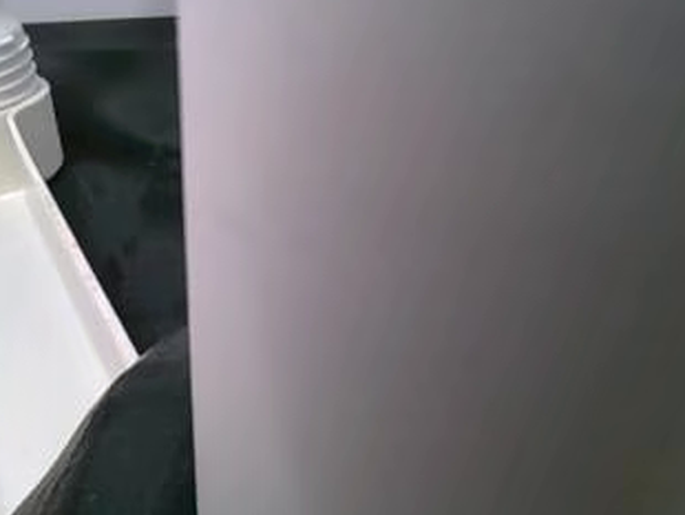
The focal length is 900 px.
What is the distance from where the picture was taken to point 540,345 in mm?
52

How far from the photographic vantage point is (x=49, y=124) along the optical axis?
0.353 metres

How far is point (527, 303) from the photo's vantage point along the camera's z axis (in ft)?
0.166

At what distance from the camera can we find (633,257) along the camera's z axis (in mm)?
49

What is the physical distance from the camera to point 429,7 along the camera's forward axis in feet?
0.145

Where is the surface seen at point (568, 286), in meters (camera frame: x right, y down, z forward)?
(0.013, 0.001, 0.050)

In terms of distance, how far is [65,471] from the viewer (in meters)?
0.063

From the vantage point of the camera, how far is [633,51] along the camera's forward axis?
0.143 feet

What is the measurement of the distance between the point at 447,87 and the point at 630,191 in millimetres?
11

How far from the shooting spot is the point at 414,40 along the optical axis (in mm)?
45

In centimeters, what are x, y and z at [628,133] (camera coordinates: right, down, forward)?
(1.5, -0.6, 4.5)

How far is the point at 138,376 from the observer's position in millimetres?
70

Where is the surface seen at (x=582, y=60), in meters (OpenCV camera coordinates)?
(0.012, -0.010, 0.044)
